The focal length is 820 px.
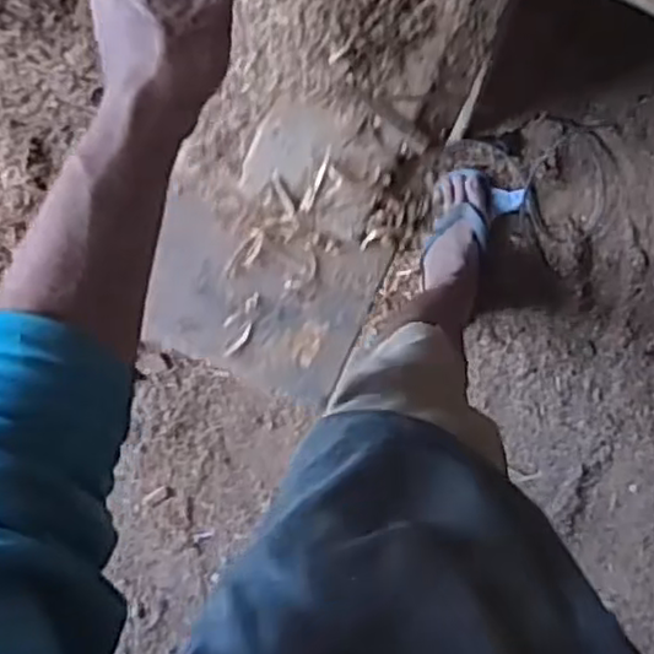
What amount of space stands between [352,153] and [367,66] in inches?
2.65

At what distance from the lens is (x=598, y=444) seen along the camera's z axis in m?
1.30

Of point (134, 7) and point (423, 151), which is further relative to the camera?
point (423, 151)

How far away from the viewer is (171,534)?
54.45 inches

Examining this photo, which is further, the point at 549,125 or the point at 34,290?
the point at 549,125

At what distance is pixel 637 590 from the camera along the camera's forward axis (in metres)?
1.34

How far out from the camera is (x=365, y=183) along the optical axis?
0.63 metres

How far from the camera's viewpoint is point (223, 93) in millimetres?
643

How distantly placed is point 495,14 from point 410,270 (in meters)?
0.69

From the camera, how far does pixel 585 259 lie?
1.28 m

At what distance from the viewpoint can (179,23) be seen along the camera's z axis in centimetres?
44.3

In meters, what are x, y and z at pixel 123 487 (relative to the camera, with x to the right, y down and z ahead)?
(-0.306, 0.249, 1.397)

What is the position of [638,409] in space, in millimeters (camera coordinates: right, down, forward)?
(516, 137, 1288)

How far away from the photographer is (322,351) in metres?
0.66

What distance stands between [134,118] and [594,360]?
1.02 metres

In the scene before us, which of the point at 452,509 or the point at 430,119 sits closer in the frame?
the point at 452,509

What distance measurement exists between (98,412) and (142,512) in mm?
1010

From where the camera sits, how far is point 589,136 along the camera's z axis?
125.3 cm

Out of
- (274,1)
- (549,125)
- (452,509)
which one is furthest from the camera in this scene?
(549,125)

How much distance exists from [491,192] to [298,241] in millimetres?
673

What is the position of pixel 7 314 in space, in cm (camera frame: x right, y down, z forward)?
(-13.9, -0.7, 40.4)

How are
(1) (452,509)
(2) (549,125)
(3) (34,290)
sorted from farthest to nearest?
(2) (549,125), (1) (452,509), (3) (34,290)

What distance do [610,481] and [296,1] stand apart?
0.99m
